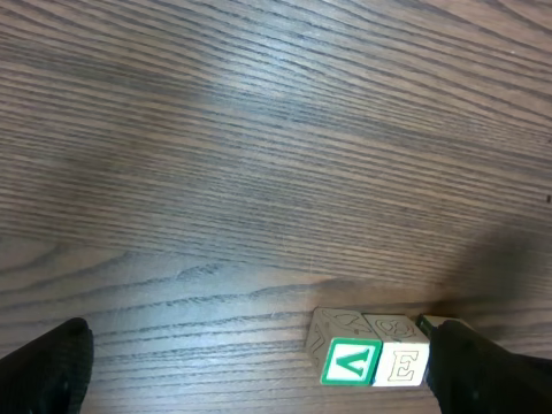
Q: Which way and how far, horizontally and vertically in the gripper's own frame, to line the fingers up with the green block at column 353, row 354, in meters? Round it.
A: You'd move 0.05 m to the right and 0.09 m down.
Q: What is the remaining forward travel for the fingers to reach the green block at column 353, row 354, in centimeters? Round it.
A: I'd say 8 cm.
